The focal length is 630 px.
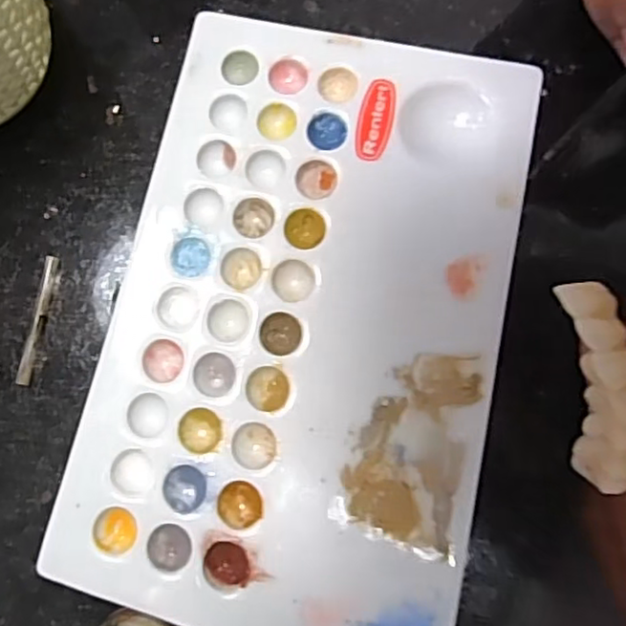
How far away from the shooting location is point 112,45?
0.579 feet

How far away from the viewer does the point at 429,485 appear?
15.5 cm

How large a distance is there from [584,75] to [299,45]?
0.260 ft

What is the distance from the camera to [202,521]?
0.149 metres

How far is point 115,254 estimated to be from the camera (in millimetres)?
168

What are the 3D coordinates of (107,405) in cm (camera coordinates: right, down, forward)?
(-5.1, 2.3, 15.2)

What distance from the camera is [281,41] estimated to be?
0.169 m

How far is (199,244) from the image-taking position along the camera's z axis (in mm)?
161

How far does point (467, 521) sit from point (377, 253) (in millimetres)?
64

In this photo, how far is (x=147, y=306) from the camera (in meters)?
0.157

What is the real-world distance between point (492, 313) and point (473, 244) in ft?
0.058

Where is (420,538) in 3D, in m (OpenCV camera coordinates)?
(0.023, 0.050, 0.153)

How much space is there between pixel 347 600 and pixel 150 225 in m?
0.100

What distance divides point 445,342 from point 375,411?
0.078 ft

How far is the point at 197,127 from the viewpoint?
164 millimetres

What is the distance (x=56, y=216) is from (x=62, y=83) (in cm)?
4.2

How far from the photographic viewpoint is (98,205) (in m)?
0.170

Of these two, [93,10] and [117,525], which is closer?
[117,525]

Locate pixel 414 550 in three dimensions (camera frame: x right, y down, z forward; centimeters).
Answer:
(2.1, 5.2, 15.2)

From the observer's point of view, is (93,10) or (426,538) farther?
(93,10)
